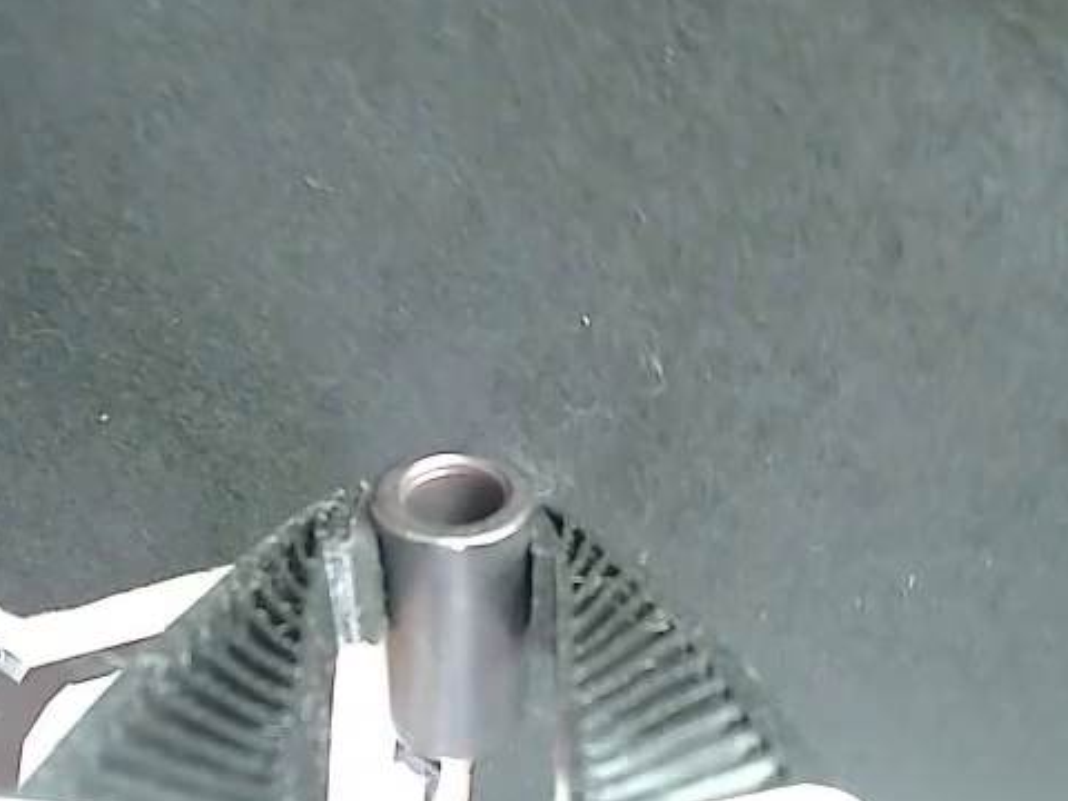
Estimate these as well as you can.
The real-world width of the dark sleeve at column 455, row 617 is close to 2cm.
The estimated length of the dark sleeve at column 455, row 617 is 4cm.
